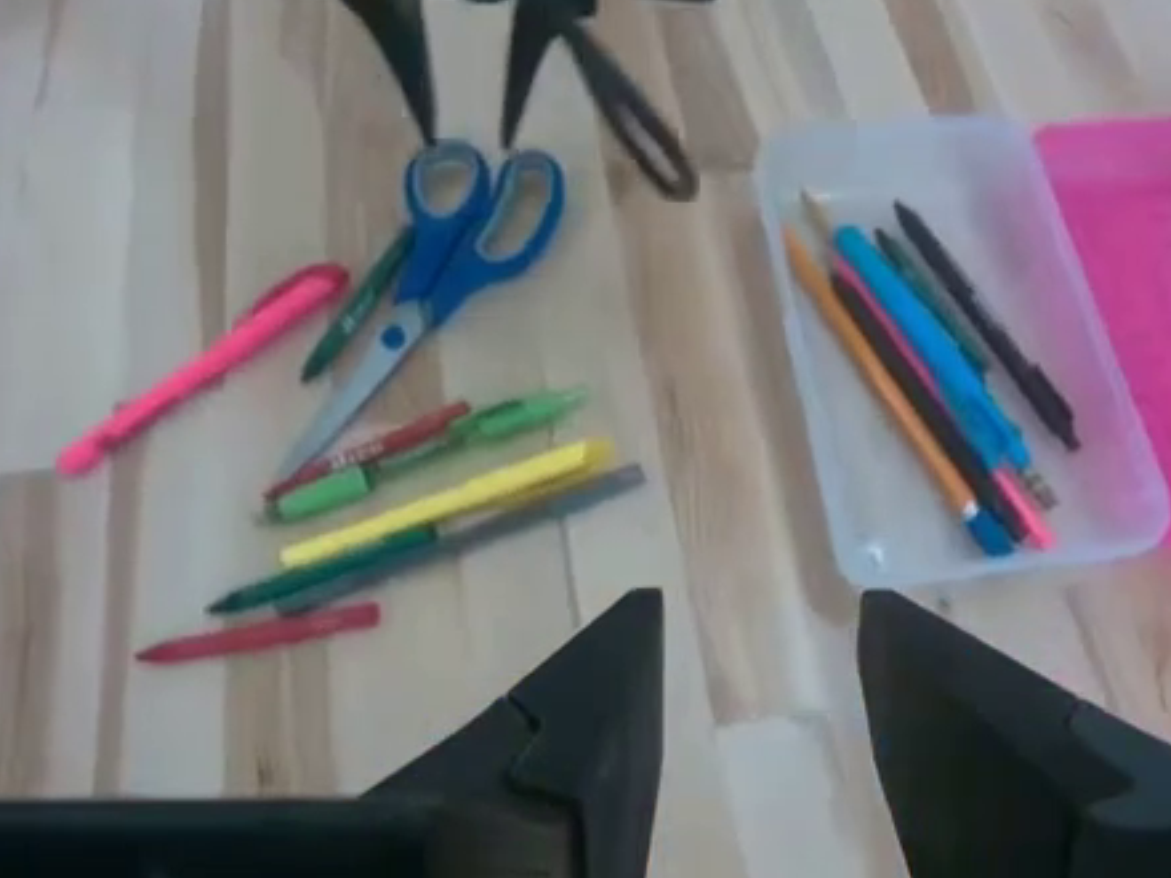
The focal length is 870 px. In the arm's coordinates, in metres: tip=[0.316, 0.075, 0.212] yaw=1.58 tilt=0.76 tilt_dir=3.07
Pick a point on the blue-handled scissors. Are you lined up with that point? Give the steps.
Blue-handled scissors: pixel (461, 259)
Spot straight below the gripper: (658, 760)
Error right in the picture ≈ -0.092 m
Error up in the picture ≈ 0.213 m
Picture right, in the arm's axes = (cos(yaw), sin(yaw)) = (cos(1.58), sin(1.58)) = (-0.009, 1.000)
Picture up, in the arm's axes = (-sin(yaw), cos(yaw)) = (-1.000, -0.009)
Move = error right × picture right + error up × picture up = -0.092 × (-0.009, 1.000) + 0.213 × (-1.000, -0.009) = (-0.212, -0.094) m
Target = tip + move = (0.316, 0.075) + (-0.212, -0.094) = (0.104, -0.019) m
Length of the move = √((-0.212)² + (-0.094)²) = 0.232 m
Lined up (within 0.02 m)? 0.232 ≥ 0.02, so no
